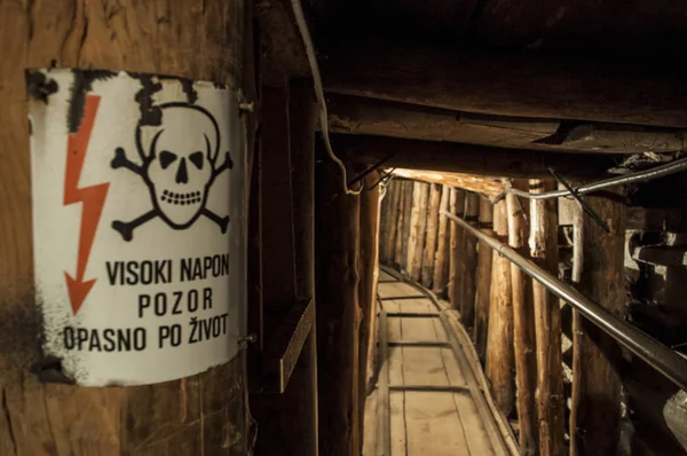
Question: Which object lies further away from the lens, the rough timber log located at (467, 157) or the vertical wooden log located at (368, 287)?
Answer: the vertical wooden log

